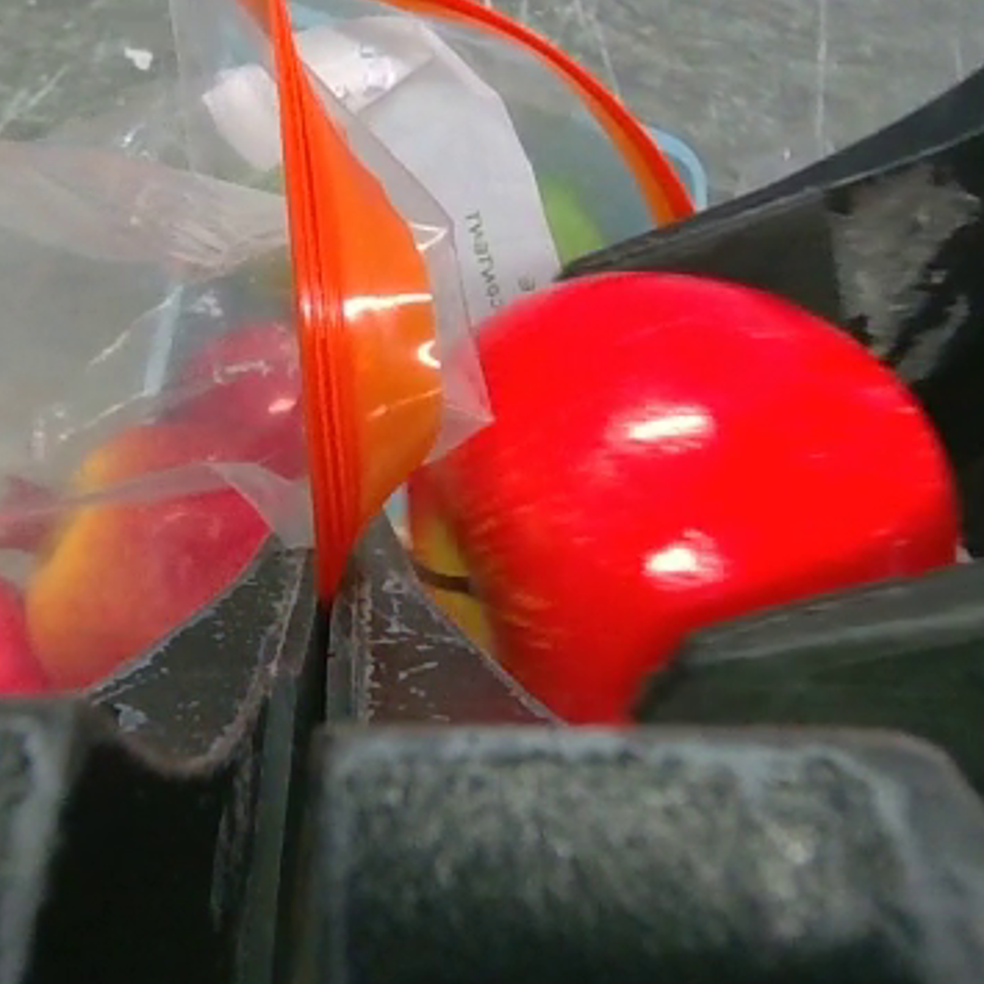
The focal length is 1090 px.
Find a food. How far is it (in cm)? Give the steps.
Location: (697, 458)
Opposite edges: (458, 563), (878, 363)
Apparent span = sqrt((878 - 458)^2 + (563 - 363)^2) = 465 px
True span ≈ 5.8 cm
Depth = focal length * true span / apparent span = 1090 * 5.8 / 465 = 13.6 cm
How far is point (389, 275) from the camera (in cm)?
11.1
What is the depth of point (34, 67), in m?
0.465
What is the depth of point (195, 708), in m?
0.076
